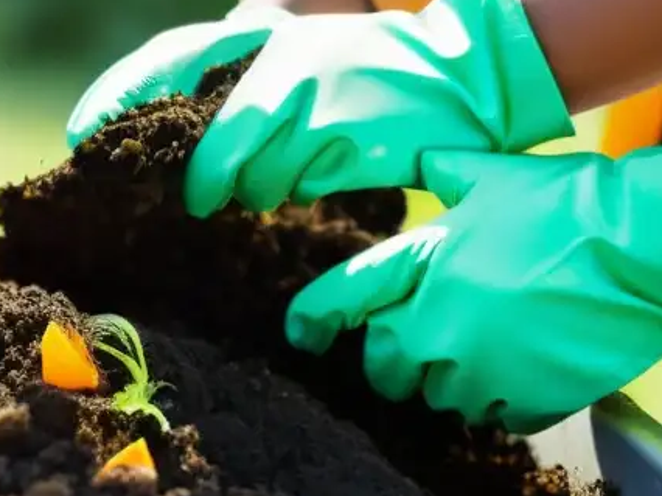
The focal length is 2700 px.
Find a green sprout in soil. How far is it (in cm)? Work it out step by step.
Location: (132, 363)
Opposite edges: (104, 314), (162, 429)
Apparent span = √((162 − 104)² + (429 − 314)²) = 129 px
Physical span ≈ 5.6 cm
Depth = focal length × physical span / apparent span = 2700 × 5.6 / 129 = 117.2 cm
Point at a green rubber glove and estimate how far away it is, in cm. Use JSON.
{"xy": [540, 285], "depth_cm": 120.9}
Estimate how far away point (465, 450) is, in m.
1.284
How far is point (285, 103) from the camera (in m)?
1.266
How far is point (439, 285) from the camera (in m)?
1.226
